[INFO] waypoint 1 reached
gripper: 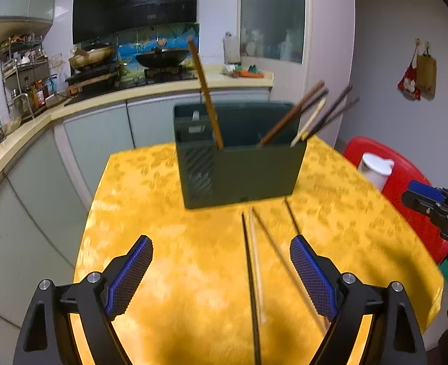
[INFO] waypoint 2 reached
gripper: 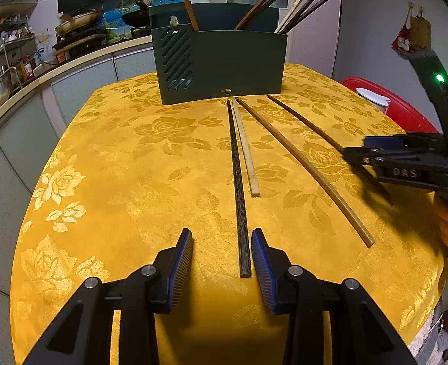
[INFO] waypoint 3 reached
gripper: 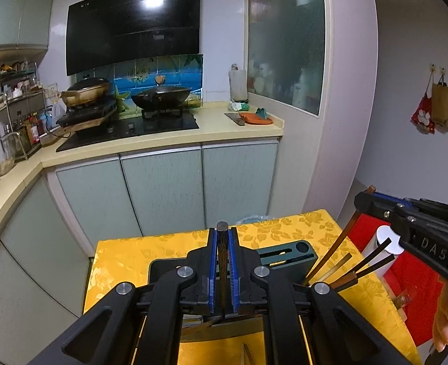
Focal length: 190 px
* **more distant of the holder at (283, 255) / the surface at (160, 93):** the surface at (160, 93)
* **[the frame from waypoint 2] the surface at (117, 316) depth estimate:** 88 mm
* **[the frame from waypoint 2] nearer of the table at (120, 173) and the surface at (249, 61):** the table at (120, 173)
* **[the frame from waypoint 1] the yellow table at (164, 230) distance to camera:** 296 mm
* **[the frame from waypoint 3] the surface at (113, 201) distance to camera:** 848 mm
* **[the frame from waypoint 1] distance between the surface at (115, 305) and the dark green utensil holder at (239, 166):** 257 mm
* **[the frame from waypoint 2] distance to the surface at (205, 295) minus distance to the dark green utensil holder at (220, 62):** -151 mm
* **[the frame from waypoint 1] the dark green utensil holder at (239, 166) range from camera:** 295 mm
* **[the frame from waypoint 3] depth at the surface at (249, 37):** 1036 mm
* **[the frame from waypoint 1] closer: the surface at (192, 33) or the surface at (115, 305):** the surface at (115, 305)
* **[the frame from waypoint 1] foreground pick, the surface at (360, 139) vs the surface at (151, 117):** the surface at (360, 139)
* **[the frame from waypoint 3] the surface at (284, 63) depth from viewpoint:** 783 mm
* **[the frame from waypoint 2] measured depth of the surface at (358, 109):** 304 mm
